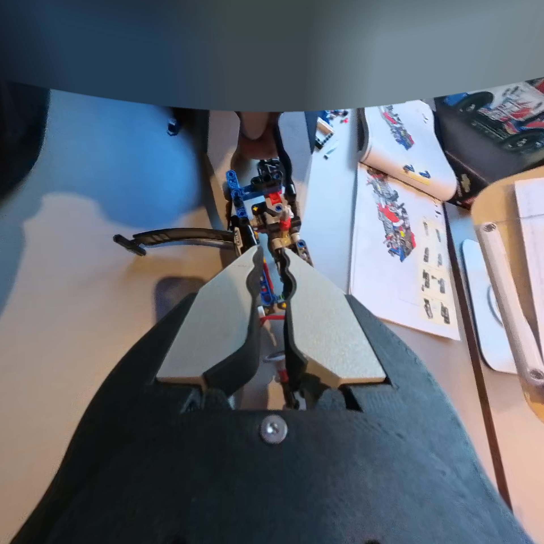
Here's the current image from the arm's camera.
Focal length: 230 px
Q: Could you check which is nearer to the camera, the wooden board at pixel column 500, row 206 or the model at pixel column 265, row 206?
(A) the wooden board (B) the model
A: (B) the model
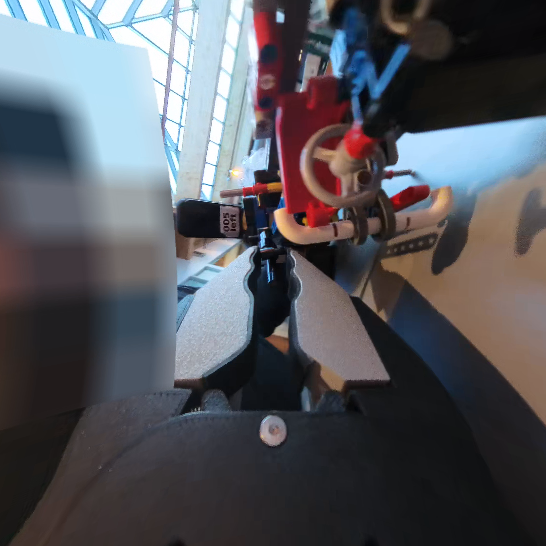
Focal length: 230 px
Q: Could you check which is nearer to the camera, the spot at pixel column 515, row 238 or the spot at pixel column 193, row 167?
(A) the spot at pixel column 193, row 167 (B) the spot at pixel column 515, row 238
A: (B) the spot at pixel column 515, row 238
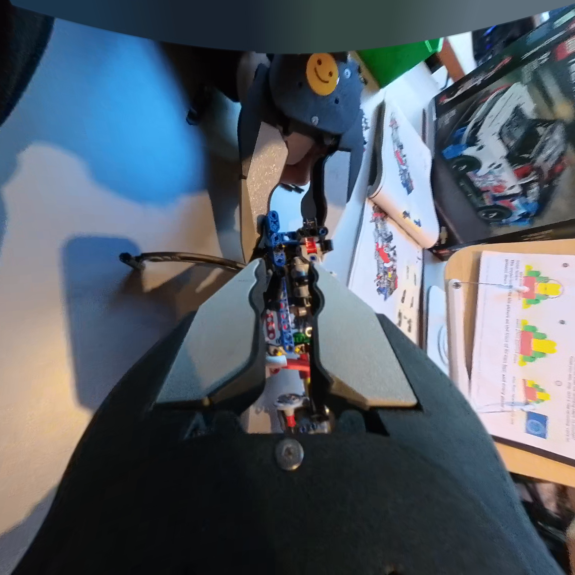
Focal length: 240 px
Q: Could you check which is nearer to the camera, the spot at pixel column 362, row 413 or the wooden board at pixel column 460, row 270?
(A) the spot at pixel column 362, row 413 (B) the wooden board at pixel column 460, row 270
A: (A) the spot at pixel column 362, row 413
